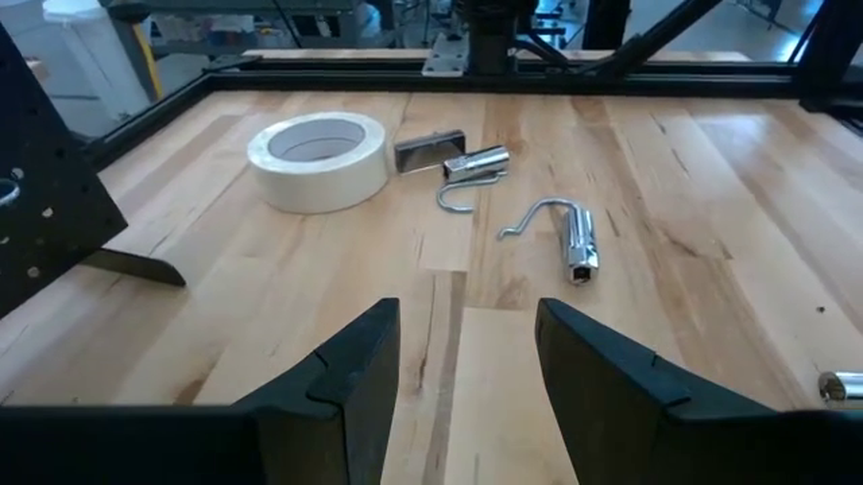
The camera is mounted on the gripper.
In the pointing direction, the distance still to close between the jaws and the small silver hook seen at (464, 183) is 267 millimeters.
